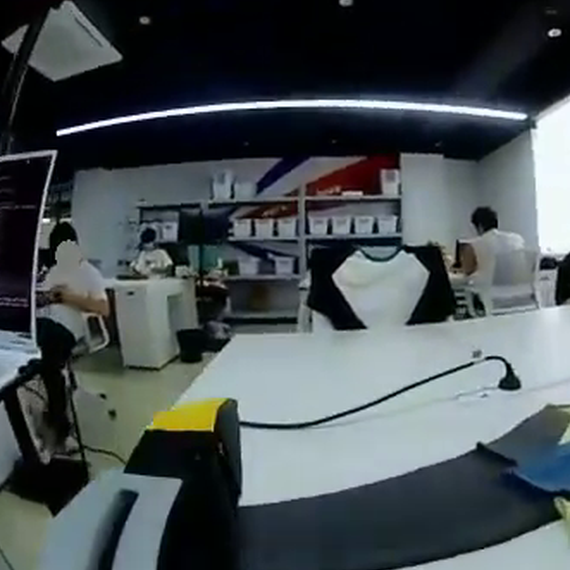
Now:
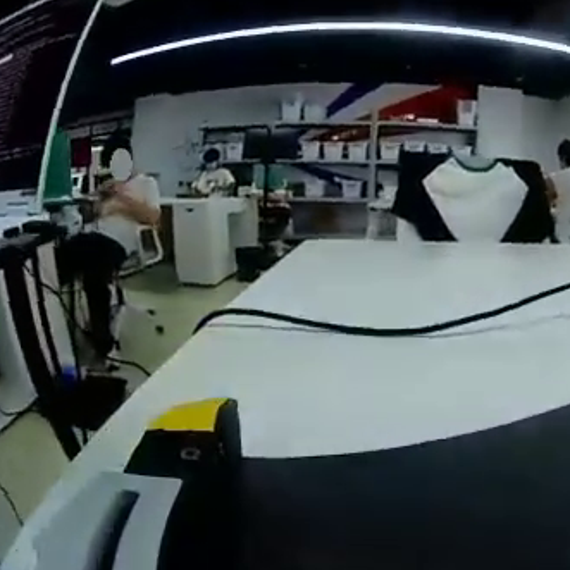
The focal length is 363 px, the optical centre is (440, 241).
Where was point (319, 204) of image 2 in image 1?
[253, 282]
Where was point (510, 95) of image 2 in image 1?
[431, 161]
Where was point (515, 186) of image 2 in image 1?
[418, 272]
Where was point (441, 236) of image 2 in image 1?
[352, 325]
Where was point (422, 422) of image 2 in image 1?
[297, 487]
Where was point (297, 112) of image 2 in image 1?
[227, 190]
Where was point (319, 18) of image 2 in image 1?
[246, 97]
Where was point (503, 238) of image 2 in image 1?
[409, 321]
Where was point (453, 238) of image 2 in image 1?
[363, 326]
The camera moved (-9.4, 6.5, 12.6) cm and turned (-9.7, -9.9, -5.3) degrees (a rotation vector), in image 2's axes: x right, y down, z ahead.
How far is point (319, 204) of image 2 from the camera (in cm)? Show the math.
Match in image 1: (253, 282)
Lens distortion: too large to triangulate
Depth ≈ 496.5 cm
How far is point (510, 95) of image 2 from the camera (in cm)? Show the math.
Match in image 1: (431, 161)
Lens distortion: too large to triangulate
Depth ≈ 512.7 cm
